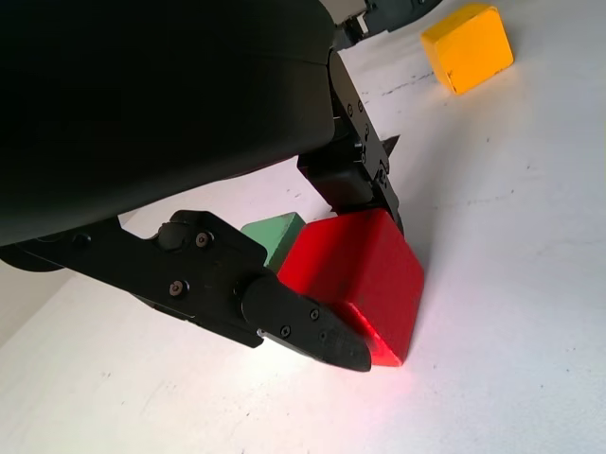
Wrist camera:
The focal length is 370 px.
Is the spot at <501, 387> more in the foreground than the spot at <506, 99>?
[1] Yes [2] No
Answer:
1
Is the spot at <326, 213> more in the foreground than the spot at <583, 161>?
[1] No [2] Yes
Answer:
1
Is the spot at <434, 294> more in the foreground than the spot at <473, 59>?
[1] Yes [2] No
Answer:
1
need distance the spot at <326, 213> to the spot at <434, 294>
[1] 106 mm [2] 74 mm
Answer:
1
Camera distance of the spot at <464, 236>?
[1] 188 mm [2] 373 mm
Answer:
1
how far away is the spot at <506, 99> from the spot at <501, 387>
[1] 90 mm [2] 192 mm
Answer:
2
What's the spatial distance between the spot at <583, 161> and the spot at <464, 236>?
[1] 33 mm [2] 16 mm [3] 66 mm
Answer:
3
